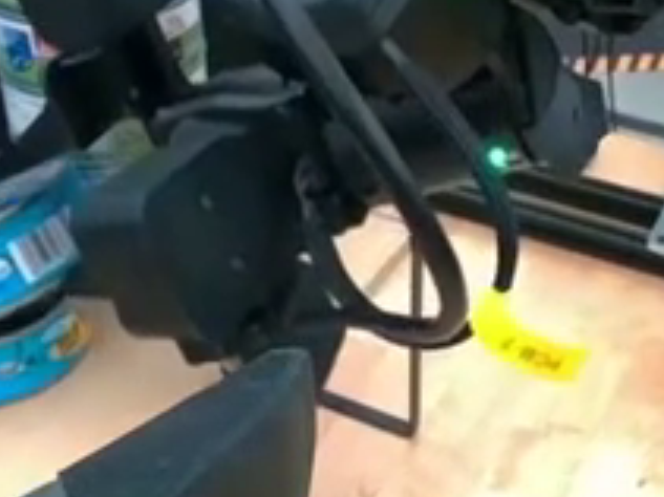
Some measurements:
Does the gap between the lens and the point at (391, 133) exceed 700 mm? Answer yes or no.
No

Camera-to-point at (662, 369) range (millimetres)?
628 mm

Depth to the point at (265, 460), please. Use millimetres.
91 mm

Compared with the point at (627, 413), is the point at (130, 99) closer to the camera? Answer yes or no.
Yes

